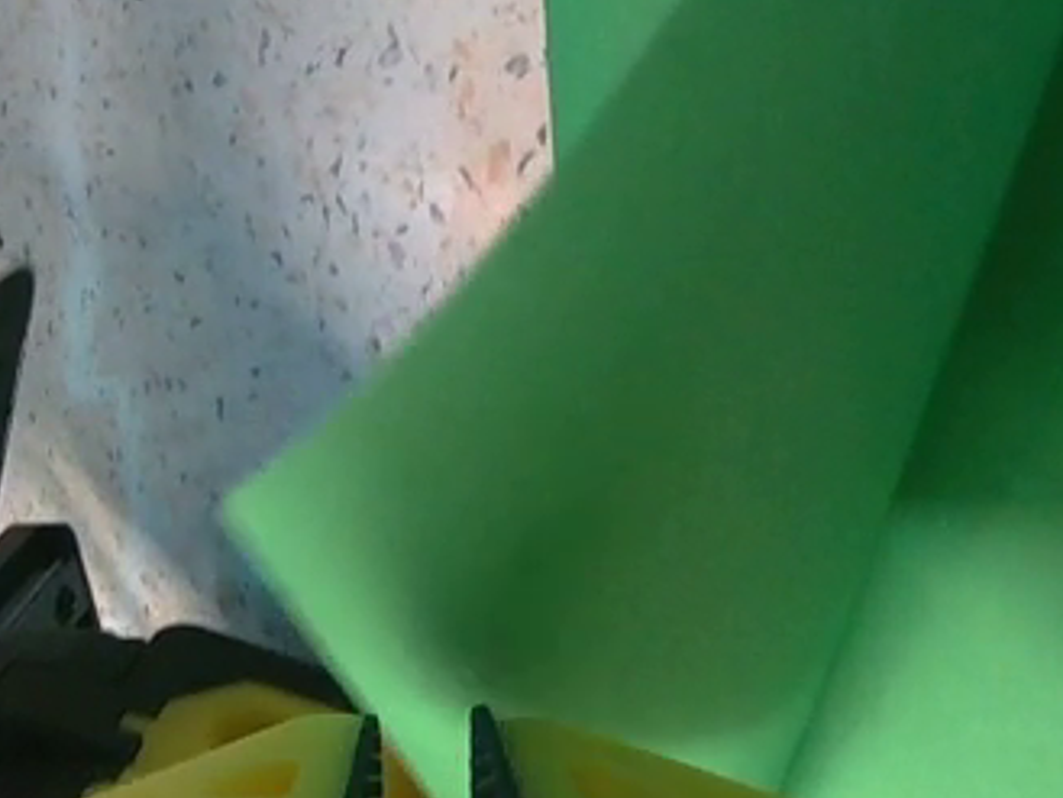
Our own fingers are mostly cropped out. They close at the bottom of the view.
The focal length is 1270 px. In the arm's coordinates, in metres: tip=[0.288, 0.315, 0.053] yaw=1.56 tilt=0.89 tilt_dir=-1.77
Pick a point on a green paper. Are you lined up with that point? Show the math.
Green paper: pixel (592, 512)
Where the gripper would land if it went straight down: (793, 574)
Error right in the picture: about 0.005 m (as if seen from straight overhead; perspective puts the point's pixel left of the landing spot)
Error up in the picture: about 0.020 m
Picture right, in the arm's axes = (cos(yaw), sin(yaw)) = (cos(1.56), sin(1.56)) = (0.011, 1.000)
Picture up, in the arm's axes = (-sin(yaw), cos(yaw)) = (-1.000, 0.011)
Move = error right * picture right + error up * picture up = 0.005 * (0.011, 1.000) + 0.020 * (-1.000, 0.011) = (-0.020, 0.005) m
New position = tip + move = (0.288, 0.315) + (-0.020, 0.005) = (0.268, 0.320) m
Distance to move = sqrt((-0.020)^2 + 0.005^2) = 0.021 m
Lined up (within 0.02 m)? 0.021 >= 0.02, so no
